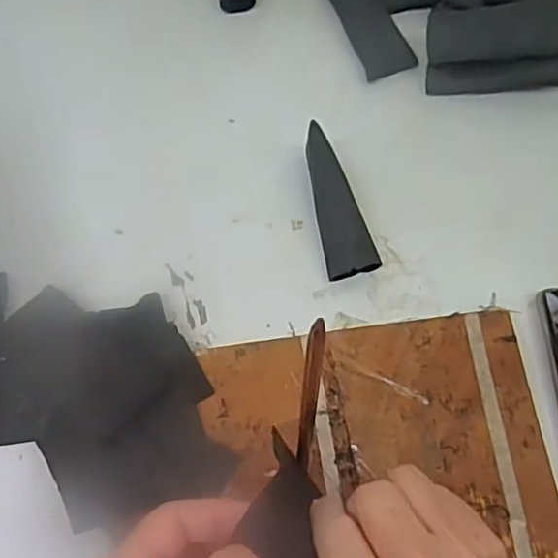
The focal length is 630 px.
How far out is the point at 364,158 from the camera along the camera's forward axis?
48.5 cm

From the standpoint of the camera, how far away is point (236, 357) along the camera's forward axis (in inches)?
16.01

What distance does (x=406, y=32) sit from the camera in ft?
1.72

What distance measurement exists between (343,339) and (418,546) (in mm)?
197

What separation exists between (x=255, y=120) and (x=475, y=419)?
273mm

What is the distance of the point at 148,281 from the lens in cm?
43.8

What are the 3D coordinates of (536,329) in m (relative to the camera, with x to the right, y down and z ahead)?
(0.174, 0.037, 0.427)

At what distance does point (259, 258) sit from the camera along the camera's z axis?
1.488 ft

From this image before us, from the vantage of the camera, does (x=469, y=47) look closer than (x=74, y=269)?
No

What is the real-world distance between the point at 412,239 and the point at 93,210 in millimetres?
230

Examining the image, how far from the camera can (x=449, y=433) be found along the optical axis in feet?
1.27

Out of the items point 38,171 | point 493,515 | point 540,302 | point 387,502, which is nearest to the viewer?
point 387,502

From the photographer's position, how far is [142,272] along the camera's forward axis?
441 millimetres

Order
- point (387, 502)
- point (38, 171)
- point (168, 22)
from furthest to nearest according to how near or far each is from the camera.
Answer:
point (168, 22)
point (38, 171)
point (387, 502)

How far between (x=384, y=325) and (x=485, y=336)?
6.7 centimetres

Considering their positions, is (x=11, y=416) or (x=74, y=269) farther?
(x=74, y=269)

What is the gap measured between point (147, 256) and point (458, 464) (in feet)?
0.82

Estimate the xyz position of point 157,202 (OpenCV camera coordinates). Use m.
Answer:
(-0.089, -0.052, 0.472)

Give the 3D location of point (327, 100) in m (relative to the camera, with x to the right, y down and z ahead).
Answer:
(0.037, -0.131, 0.503)

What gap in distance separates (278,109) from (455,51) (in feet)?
0.44

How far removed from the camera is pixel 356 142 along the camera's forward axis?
490 mm

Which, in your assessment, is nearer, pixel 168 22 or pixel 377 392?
pixel 377 392

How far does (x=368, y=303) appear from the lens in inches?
17.14
